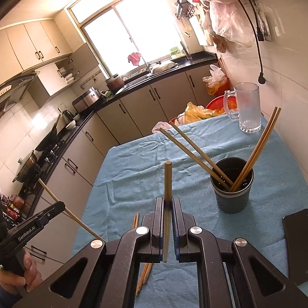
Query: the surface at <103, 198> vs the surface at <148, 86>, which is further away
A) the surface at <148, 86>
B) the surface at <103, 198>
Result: A
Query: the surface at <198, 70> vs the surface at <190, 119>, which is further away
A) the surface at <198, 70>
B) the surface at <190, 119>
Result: A
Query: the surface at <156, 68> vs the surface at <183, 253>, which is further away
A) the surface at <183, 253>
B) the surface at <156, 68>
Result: B
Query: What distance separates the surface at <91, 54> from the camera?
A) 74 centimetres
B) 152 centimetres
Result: B
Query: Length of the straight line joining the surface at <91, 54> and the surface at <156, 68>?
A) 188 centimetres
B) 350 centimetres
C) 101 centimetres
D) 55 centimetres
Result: C
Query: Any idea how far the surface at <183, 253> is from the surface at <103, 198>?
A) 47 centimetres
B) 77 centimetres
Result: A
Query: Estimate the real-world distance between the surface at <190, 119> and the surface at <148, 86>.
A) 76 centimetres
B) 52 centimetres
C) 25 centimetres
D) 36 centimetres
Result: A
